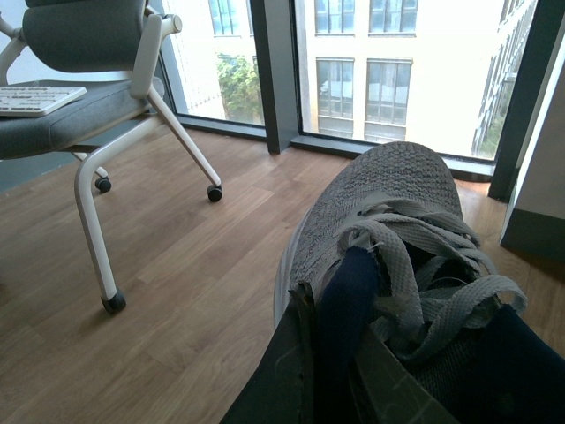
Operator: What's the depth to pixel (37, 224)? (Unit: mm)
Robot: ~1264 mm
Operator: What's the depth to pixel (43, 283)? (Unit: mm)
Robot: ~989 mm
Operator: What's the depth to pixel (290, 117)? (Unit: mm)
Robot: ~1470 mm
